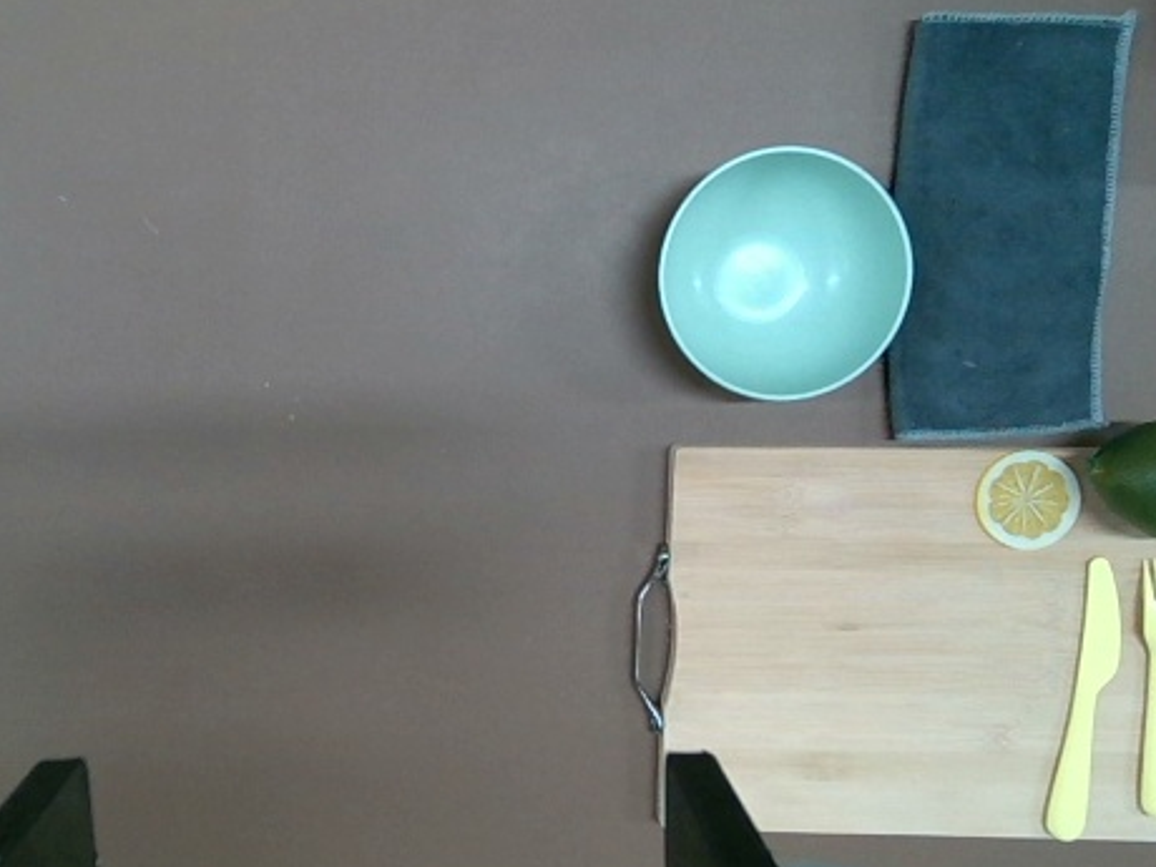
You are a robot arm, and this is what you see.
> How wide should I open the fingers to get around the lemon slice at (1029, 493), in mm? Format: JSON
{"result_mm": 58}
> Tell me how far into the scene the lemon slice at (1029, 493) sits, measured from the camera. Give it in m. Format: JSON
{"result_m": 0.558}
